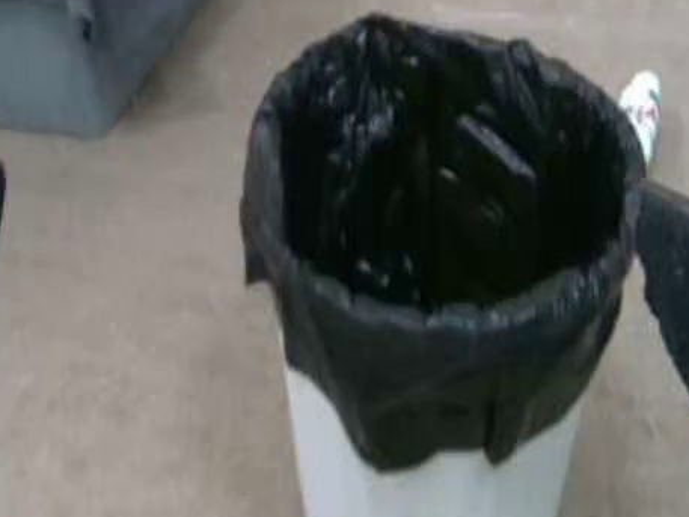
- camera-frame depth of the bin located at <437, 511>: 18.8 in
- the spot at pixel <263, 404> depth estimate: 27.3 in
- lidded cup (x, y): Not in this picture
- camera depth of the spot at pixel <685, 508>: 24.9 in
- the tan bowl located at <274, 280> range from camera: Can't see any tan bowl
